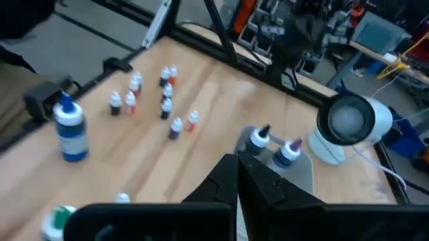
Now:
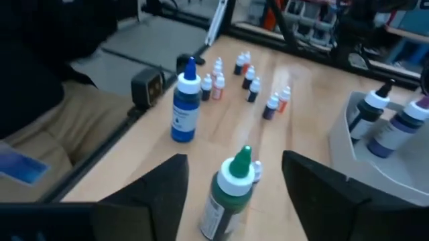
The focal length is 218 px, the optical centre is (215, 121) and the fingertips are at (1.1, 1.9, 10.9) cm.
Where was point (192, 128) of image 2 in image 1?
[80, 150]
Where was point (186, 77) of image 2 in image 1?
[64, 110]
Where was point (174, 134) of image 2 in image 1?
[63, 154]
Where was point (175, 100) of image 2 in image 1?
[57, 128]
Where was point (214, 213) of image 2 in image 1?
out of view
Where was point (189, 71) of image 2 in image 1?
[67, 106]
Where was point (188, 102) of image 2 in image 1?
[69, 132]
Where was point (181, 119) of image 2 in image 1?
[64, 145]
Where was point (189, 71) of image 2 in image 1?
[67, 105]
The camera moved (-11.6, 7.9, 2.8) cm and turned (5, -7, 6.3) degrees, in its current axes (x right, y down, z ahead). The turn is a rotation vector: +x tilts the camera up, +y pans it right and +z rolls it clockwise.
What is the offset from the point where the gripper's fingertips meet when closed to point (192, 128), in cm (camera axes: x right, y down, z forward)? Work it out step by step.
In image 1: (80, 150)
Lens distortion: small
Corrected for the turn = (80, 150) rotated by (-5, 7, -6.3) degrees = (117, 180)
Shift in x = 117 - 192 = -75 px
Pixels from centre = 117 - 215 = -98 px
Depth = (focal length * move right - pixels from centre * move ahead) / shift = (218 * (-11.6) - (-98) * 2.8) / (-75) = (-2528.8 - (-274.4)) / (-75) = -2254.4 / (-75) = 30.1 cm
Right of the camera = (x - centre x) * depth / focal length = (192 - 215) * 30.1 / 218 = -3.2 cm
Down from the camera = (y - centre y) * depth / focal length = (128 - 121) * 30.1 / 218 = 1.0 cm
Offset = (right, down, depth) - fingertips = (-3.2, 1.0, 30.1) - (1.1, 1.9, 10.9) = (-4.3, -0.9, 19.2) cm
Is that point where the fingertips would close? no
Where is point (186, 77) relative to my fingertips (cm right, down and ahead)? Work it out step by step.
In image 1: (64, 110)
Lens distortion: small
Corrected for the turn = (64, 110) rotated by (-5, 7, -6.3) degrees = (101, 143)
Shift in x = 101 - 186 = -85 px
Pixels from centre = 101 - 215 = -114 px
Depth = (focal length * move right - pixels from centre * move ahead) / shift = (218 * (-11.6) - (-114) * 2.8) / (-85) = (-2528.8 - (-319.2)) / (-85) = -2209.6 / (-85) = 26.0 cm
Right of the camera = (x - centre x) * depth / focal length = (186 - 215) * 26.0 / 218 = -3.5 cm
Down from the camera = (y - centre y) * depth / focal length = (77 - 121) * 26.0 / 218 = -5.2 cm
Offset = (right, down, depth) - fingertips = (-3.5, -5.2, 26.0) - (1.1, 1.9, 10.9) = (-4.6, -7.1, 15.1) cm
Is that point where the fingertips would close? no
